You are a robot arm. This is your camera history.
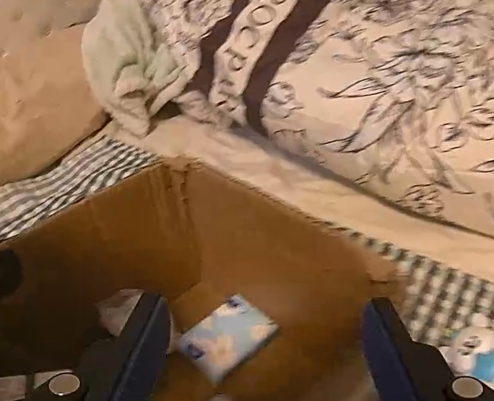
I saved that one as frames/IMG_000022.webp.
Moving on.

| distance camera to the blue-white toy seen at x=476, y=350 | 11.5 inches |
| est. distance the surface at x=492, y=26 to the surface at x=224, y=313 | 18.6 inches |
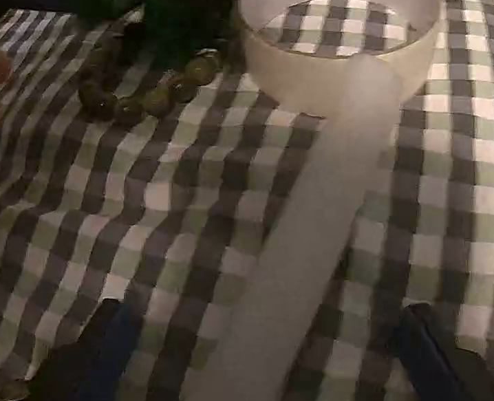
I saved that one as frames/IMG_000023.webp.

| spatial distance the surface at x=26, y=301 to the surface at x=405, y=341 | 4.9 inches |
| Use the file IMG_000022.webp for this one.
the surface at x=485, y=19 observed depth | 17.9 inches |
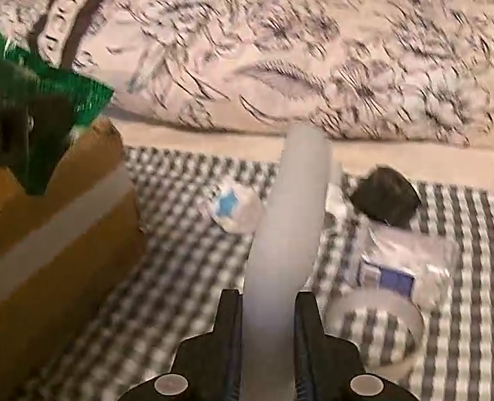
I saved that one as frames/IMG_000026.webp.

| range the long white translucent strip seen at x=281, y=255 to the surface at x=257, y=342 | 1.1 inches |
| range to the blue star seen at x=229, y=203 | 17.0 inches |
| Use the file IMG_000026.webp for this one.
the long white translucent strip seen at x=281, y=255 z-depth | 5.2 inches |
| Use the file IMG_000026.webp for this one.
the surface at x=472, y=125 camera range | 20.2 inches |
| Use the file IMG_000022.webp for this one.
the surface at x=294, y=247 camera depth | 11.2 inches |
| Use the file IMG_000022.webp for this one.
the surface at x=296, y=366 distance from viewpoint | 13.1 inches |
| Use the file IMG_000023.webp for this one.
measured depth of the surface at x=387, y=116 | 4.9 inches |
